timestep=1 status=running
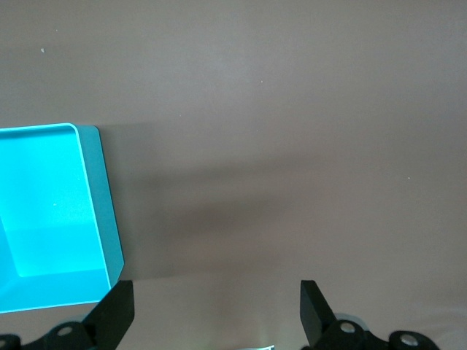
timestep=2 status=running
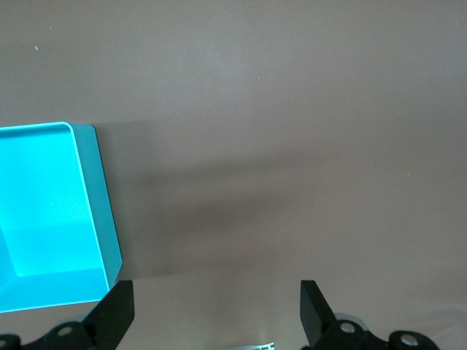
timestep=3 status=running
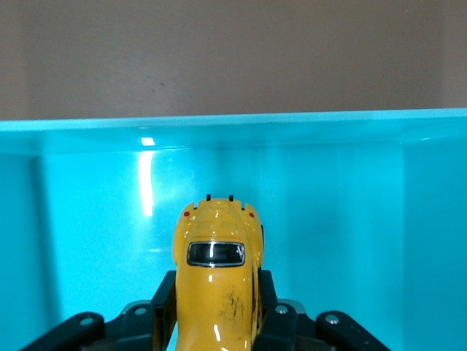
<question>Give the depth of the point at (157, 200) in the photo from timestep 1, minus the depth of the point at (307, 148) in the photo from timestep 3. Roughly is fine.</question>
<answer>14 inches</answer>
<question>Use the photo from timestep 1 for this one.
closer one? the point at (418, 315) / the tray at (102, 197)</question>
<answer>the tray at (102, 197)</answer>
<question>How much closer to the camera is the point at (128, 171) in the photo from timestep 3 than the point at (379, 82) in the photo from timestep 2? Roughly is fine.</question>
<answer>13 inches</answer>
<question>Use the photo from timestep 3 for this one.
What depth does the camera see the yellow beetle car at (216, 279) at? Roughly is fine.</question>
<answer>5 inches</answer>
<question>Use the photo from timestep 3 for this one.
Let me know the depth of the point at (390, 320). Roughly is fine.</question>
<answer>10 inches</answer>
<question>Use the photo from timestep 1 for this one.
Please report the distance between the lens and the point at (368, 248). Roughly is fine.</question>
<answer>25 inches</answer>
